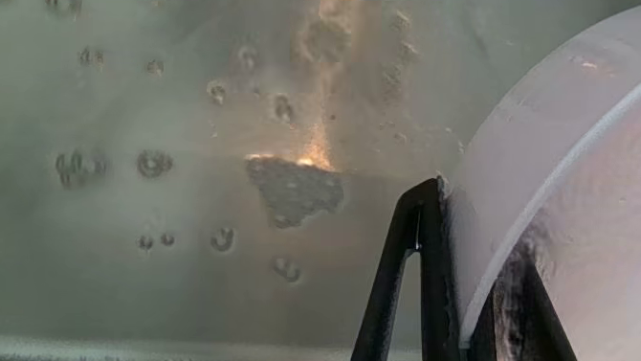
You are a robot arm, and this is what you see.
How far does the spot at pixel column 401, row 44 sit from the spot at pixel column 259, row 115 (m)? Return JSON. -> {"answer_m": 0.079}
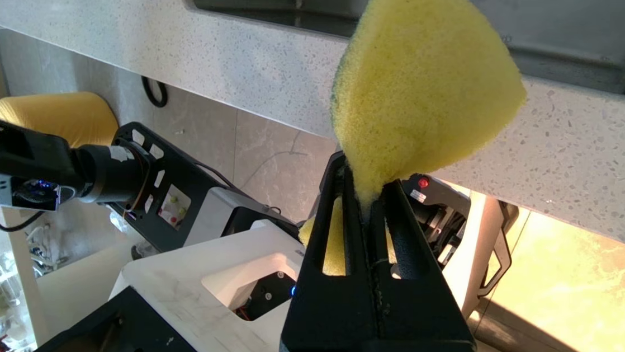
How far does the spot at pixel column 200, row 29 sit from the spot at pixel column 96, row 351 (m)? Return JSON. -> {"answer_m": 0.350}
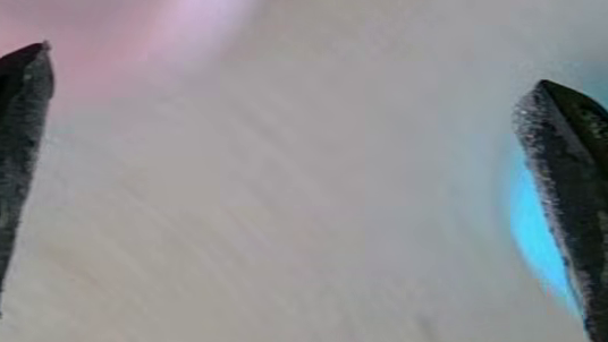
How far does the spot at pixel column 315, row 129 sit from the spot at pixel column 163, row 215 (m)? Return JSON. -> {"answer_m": 0.072}
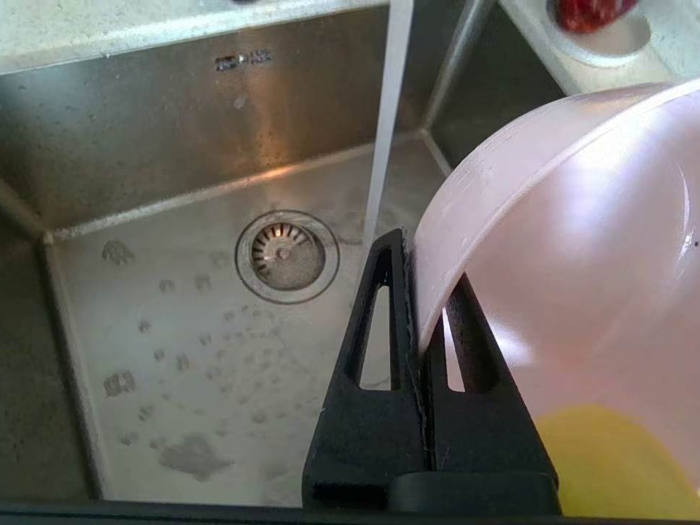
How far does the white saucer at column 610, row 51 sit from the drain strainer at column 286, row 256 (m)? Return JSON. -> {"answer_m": 0.368}
